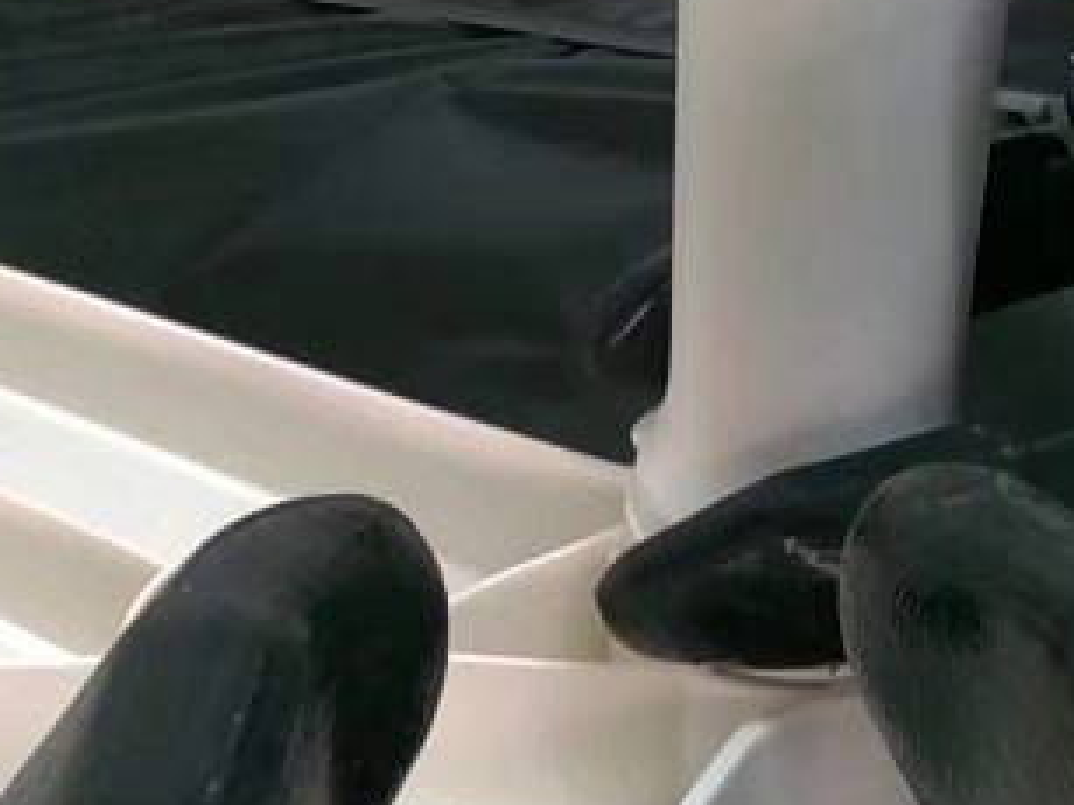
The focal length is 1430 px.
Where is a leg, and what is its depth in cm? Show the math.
Location: (834, 33)
Edges: (677, 61), (991, 83)
Size in the image = sqrt((991 - 677)**2 + (83 - 61)**2) = 315 px
Actual size ~ 3.2 cm
Distance from the camera = focal length * actual size / size in the image = 1430 * 3.2 / 315 = 14.5 cm
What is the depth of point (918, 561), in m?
0.089
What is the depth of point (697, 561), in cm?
16.4
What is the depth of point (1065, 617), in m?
0.073
